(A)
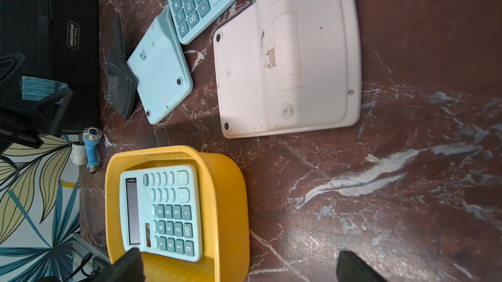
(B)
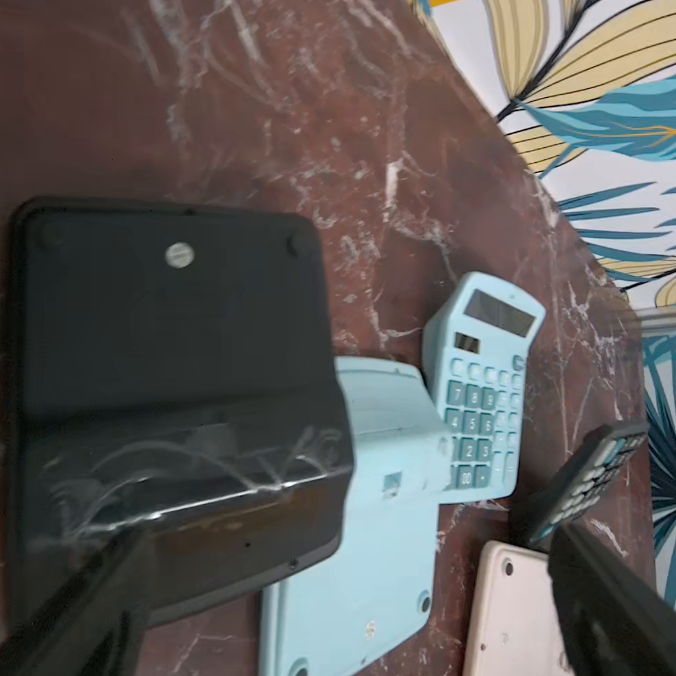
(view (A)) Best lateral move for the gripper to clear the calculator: right.
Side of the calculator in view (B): right.
